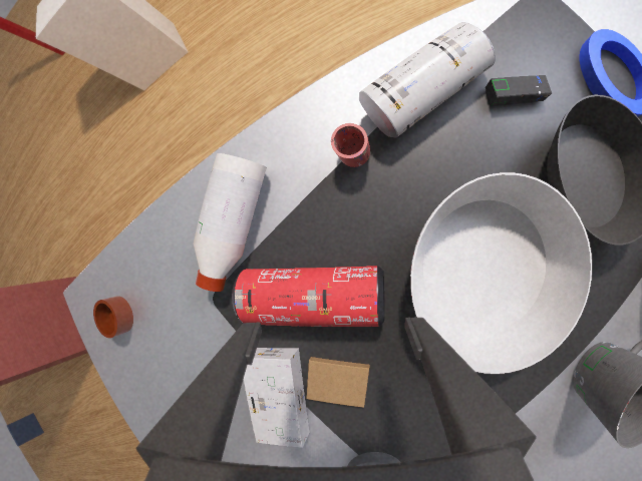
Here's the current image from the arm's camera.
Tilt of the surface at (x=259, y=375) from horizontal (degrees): 0°
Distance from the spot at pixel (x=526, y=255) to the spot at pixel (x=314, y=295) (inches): 8.0 in
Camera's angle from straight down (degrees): 12°
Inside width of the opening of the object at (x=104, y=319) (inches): 1.7 in
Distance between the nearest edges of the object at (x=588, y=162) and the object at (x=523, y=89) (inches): 1.1 in
